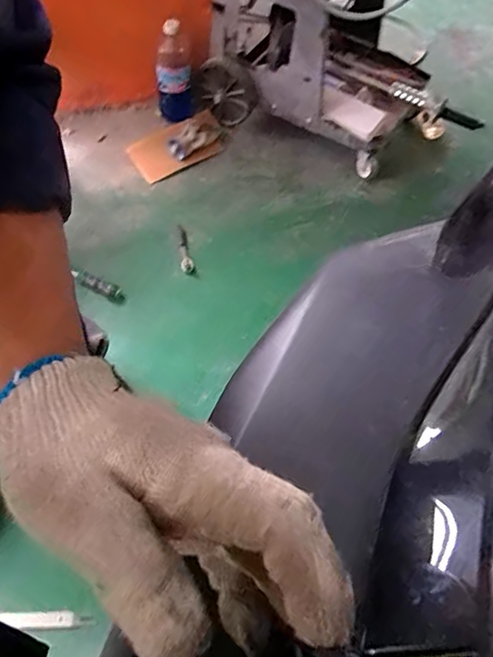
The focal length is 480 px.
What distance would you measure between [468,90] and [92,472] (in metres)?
2.006

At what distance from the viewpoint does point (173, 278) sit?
1.203 meters

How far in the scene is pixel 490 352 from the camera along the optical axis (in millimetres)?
158

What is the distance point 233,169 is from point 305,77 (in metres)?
0.304

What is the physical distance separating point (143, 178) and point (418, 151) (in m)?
0.863

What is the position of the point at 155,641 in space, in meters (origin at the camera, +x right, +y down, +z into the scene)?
(-0.031, 0.104, 0.157)

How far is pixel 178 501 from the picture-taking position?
167mm

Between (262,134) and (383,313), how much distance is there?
127.1 centimetres

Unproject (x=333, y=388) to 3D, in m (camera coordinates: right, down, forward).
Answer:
(0.059, 0.042, 0.338)

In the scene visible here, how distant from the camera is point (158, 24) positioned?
1232 millimetres

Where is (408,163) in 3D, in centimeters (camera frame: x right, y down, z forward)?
(48.6, -50.0, 149.7)

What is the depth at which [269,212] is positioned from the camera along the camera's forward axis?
137.4 cm

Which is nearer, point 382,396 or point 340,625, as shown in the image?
point 340,625

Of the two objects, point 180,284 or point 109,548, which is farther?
point 180,284

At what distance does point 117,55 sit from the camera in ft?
4.212

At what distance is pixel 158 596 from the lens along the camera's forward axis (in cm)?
15.9

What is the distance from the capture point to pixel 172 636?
0.158 m

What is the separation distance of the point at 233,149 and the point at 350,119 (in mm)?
340

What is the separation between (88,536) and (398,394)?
0.225 metres

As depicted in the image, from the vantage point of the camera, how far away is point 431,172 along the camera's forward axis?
4.849 feet

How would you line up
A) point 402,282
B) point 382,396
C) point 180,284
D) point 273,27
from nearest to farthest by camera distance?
point 382,396 → point 402,282 → point 180,284 → point 273,27

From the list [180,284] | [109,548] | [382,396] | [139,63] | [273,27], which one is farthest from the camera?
[273,27]

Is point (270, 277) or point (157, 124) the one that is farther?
point (157, 124)
